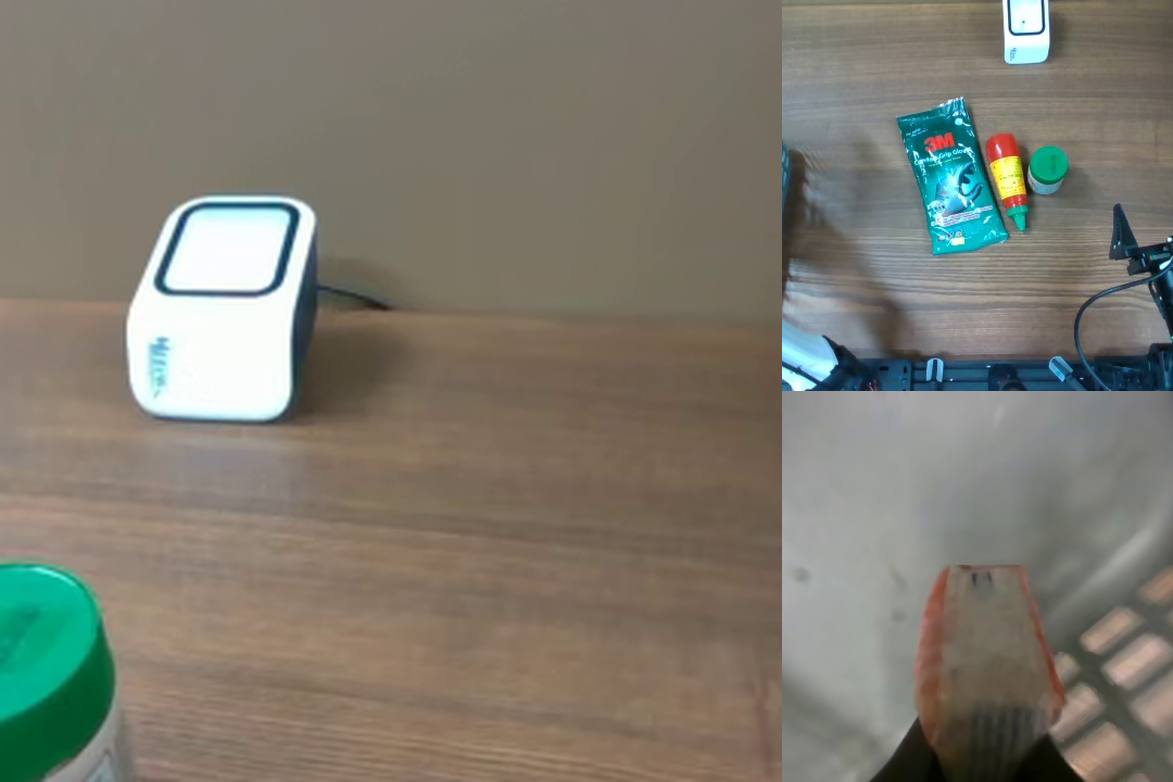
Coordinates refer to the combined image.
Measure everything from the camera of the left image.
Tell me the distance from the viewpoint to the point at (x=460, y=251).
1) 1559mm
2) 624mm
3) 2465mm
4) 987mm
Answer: 2
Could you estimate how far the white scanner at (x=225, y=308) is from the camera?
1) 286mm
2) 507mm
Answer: 2
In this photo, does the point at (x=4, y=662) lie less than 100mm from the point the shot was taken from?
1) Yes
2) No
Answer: 2
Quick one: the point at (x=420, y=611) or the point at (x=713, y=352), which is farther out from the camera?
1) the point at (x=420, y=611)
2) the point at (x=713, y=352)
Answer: 2
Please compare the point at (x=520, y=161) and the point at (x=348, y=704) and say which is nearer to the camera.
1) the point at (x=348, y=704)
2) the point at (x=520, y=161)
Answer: 1
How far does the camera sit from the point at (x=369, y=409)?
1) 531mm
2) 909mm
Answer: 1
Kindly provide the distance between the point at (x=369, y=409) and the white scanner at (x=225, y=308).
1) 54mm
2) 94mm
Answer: 2
